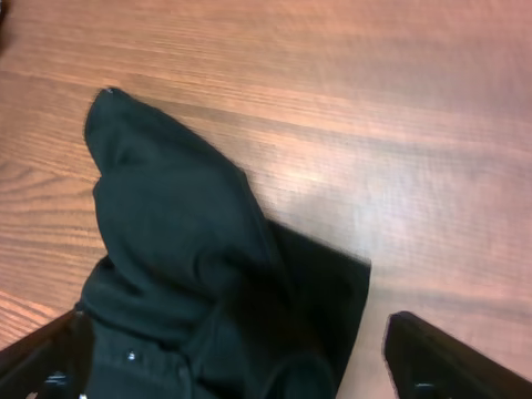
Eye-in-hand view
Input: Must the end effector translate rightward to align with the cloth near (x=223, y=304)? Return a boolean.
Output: False
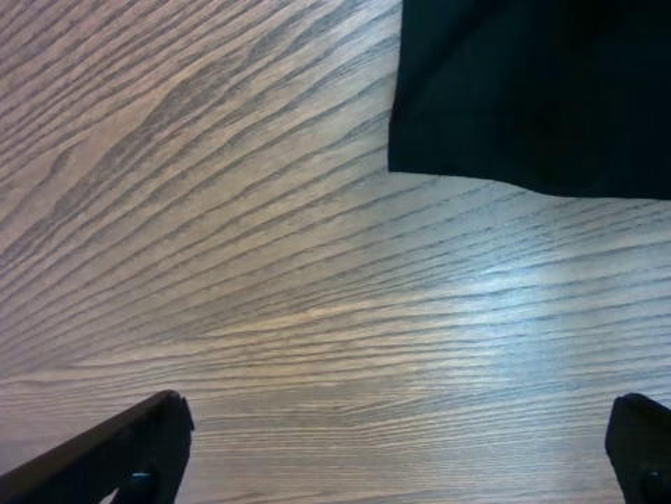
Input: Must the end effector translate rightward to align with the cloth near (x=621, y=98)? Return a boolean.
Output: True
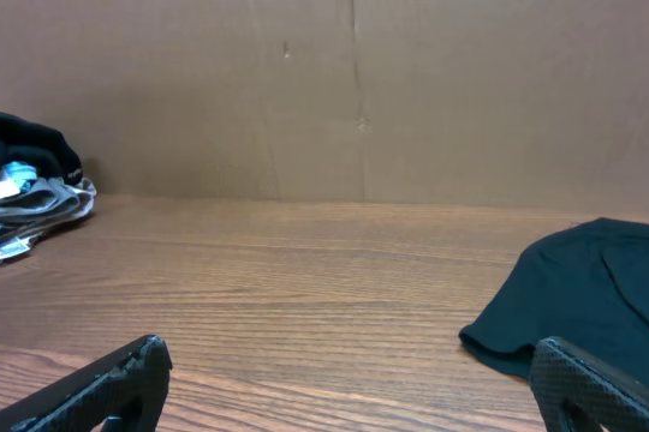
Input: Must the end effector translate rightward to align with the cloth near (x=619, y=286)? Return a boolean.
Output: True
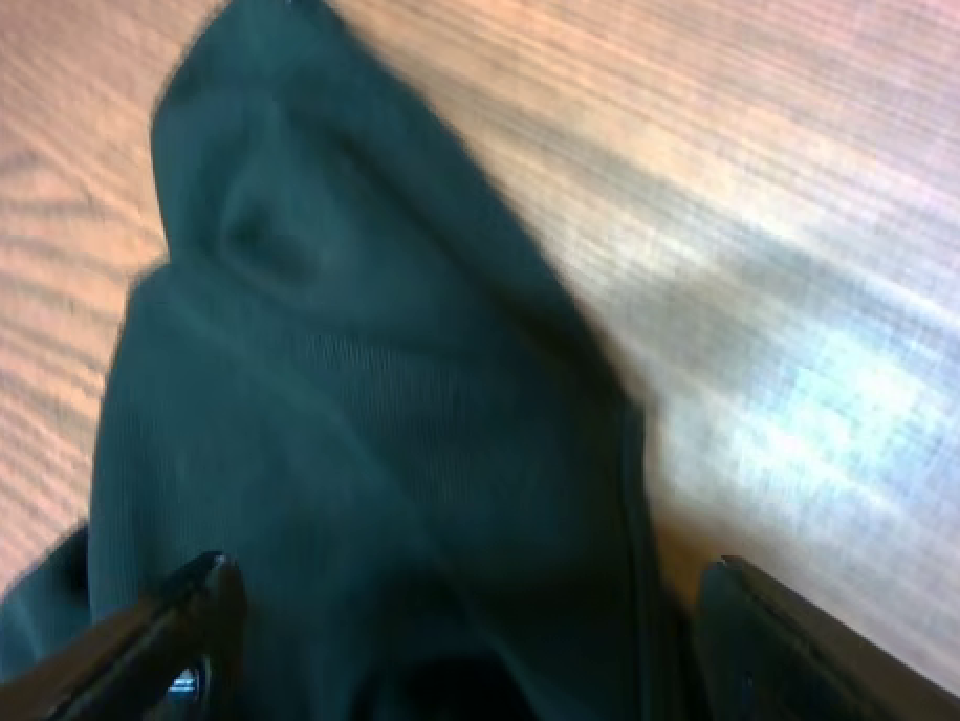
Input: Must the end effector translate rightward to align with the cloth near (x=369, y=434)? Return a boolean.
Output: False
